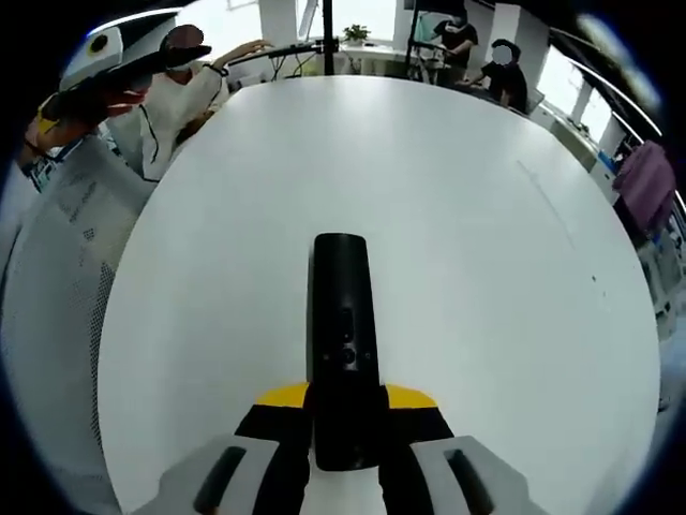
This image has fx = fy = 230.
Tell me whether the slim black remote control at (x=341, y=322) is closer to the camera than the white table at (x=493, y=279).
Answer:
Yes
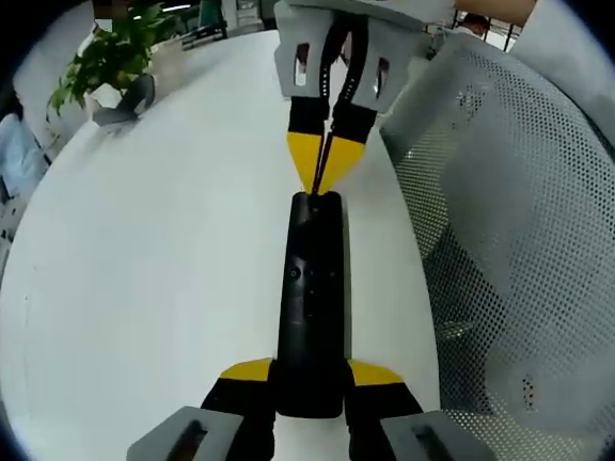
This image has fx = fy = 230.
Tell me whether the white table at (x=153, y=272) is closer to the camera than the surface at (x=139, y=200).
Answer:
Yes
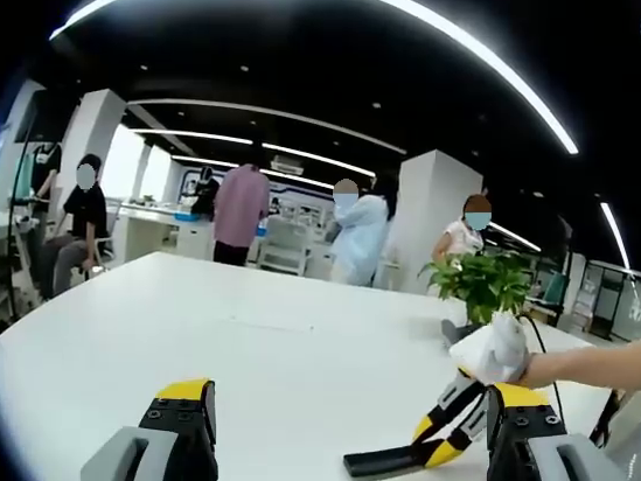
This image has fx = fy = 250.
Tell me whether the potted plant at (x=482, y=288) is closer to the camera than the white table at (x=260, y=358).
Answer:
No
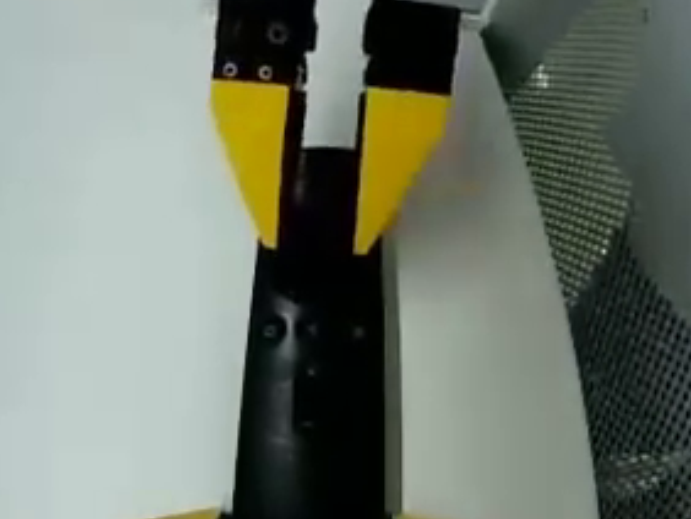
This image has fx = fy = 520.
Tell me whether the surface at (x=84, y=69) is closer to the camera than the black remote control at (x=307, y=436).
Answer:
No
